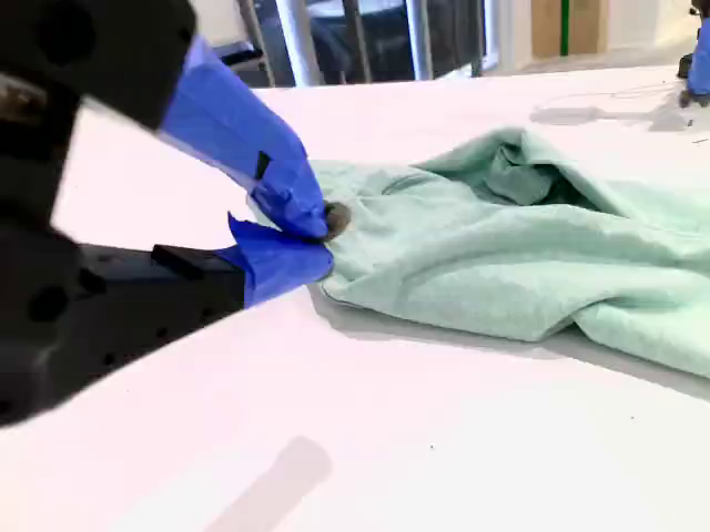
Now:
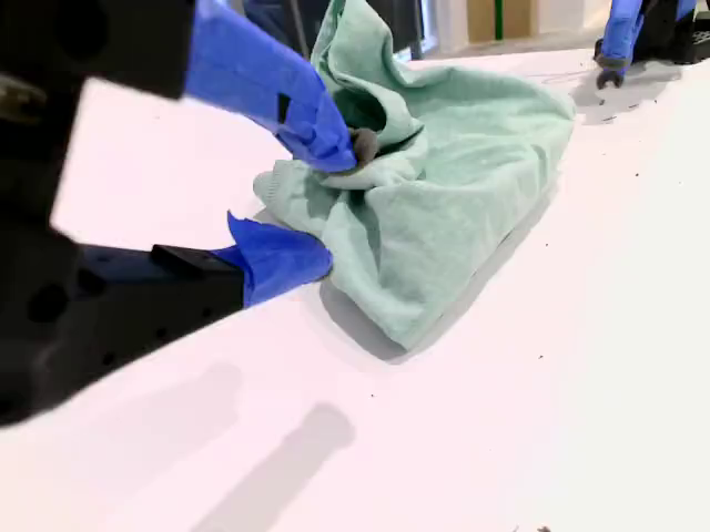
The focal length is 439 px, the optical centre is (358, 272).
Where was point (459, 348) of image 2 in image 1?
[534, 403]
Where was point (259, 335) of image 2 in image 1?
[319, 360]
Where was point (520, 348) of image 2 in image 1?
[604, 413]
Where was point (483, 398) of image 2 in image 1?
[559, 465]
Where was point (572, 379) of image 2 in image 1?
[666, 459]
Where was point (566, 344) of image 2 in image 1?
[658, 415]
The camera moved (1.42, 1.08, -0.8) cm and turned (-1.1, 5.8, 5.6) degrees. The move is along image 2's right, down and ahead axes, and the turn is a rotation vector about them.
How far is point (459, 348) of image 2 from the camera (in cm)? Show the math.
Match in image 1: (534, 403)
Lens distortion: small
Corrected for the turn = (534, 403) rotated by (1.1, -5.8, -5.6) degrees = (494, 375)
Parallax in x = 494 - 459 = 35 px
Pixels from centre = 494 - 358 = 136 px
Depth = (focal length * move right - pixels from centre * move ahead) / parallax = (439 * 1.42 - 136 * (-0.8)) / 35 = (623.38 - (-108.8)) / 35 = 732.18 / 35 = 20.9 cm
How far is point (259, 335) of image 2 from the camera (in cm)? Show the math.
Match in image 1: (319, 360)
Lens distortion: small
Corrected for the turn = (319, 360) rotated by (1.1, -5.8, -5.6) degrees = (282, 358)
Parallax in x = 282 - 259 = 23 px
Pixels from centre = 282 - 358 = -76 px
Depth = (focal length * move right - pixels from centre * move ahead) / parallax = (439 * 1.42 - (-76) * (-0.8)) / 23 = (623.38 - 60.8) / 23 = 562.58 / 23 = 24.5 cm
